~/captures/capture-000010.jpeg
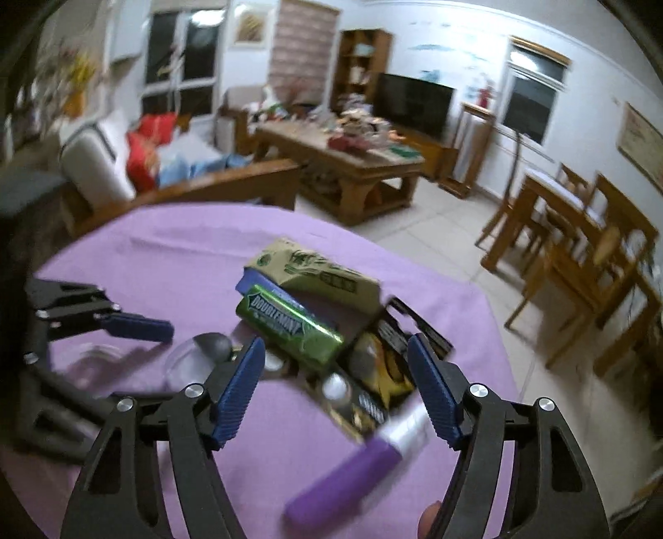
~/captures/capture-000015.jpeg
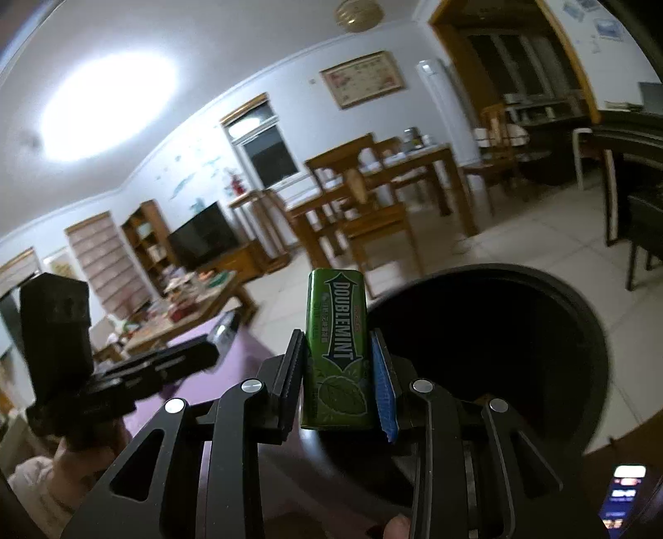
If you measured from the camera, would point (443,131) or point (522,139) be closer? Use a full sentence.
Of point (443,131) and point (522,139), the shallower in depth is point (522,139).
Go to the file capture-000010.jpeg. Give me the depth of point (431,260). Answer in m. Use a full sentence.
From the lens, point (431,260) is about 1.62 meters away.
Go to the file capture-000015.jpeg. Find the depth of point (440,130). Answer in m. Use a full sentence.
Judging by eye, point (440,130) is 3.01 meters from the camera.
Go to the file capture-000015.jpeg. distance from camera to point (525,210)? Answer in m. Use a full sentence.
The depth at point (525,210) is 1.87 meters.
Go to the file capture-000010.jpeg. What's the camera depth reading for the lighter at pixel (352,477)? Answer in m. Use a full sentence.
The z-distance from the camera to the lighter at pixel (352,477) is 0.11 meters.
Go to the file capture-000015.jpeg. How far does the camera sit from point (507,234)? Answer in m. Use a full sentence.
In camera coordinates, point (507,234) has a depth of 1.69 meters.
